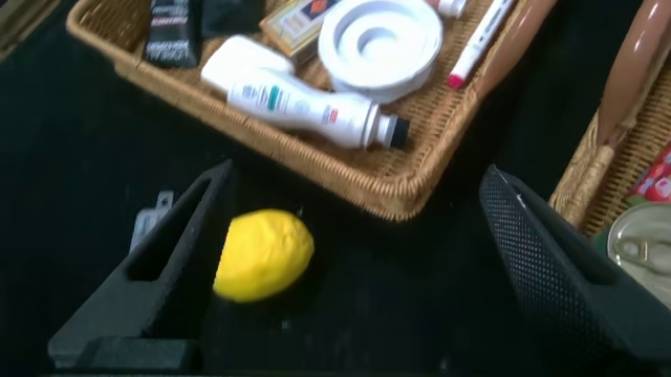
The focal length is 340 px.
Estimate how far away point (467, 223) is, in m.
0.265
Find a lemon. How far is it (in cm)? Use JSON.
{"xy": [268, 246], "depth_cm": 23.3}
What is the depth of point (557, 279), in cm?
8.4
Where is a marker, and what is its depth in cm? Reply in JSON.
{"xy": [474, 51], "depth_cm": 28.6}
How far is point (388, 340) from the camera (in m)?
0.247
